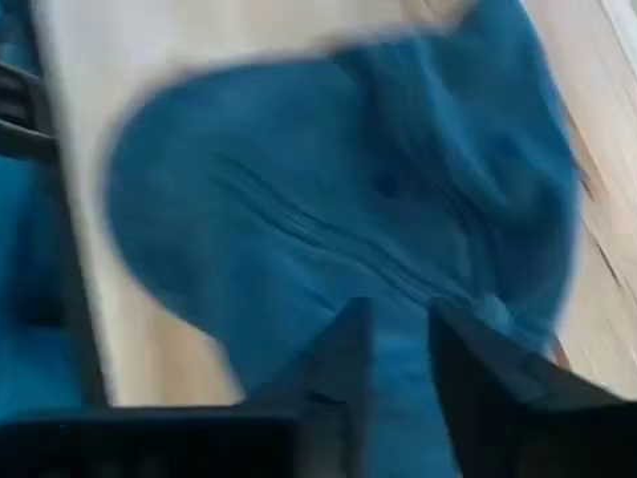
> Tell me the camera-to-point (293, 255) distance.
around 0.219 meters
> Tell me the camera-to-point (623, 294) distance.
around 0.169 meters
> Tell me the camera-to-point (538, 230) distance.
around 0.178 meters
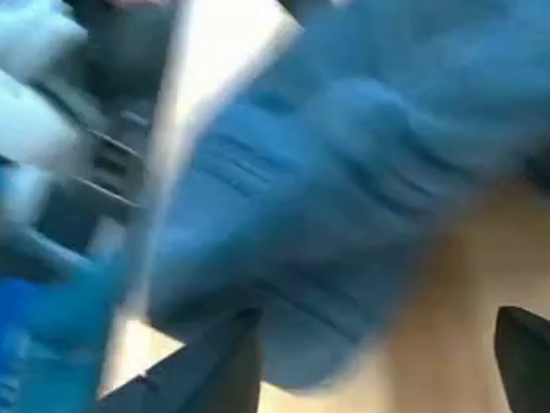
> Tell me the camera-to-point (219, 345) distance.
around 0.084 meters
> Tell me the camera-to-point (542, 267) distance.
around 0.163 meters
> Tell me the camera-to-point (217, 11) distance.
around 0.427 meters
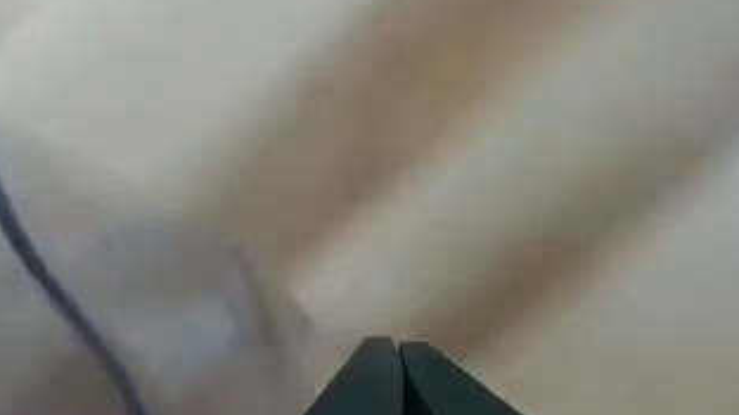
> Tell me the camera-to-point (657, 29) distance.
around 0.185 meters
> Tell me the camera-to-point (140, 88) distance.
around 0.206 meters
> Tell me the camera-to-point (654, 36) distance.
around 0.185 meters
